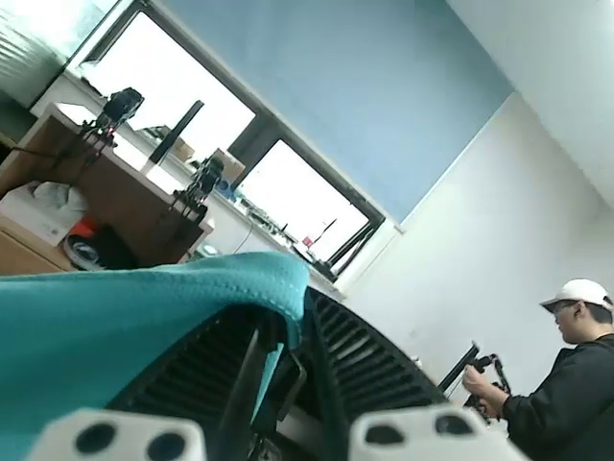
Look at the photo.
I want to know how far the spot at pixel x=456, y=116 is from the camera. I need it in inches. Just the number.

119.3

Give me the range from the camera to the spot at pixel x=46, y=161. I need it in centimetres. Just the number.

128.9

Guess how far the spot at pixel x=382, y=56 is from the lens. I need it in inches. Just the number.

111.3

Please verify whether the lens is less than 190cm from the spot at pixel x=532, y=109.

no

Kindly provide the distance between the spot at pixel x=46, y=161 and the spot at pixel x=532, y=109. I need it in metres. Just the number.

3.121

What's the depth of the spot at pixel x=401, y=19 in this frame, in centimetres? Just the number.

280.1

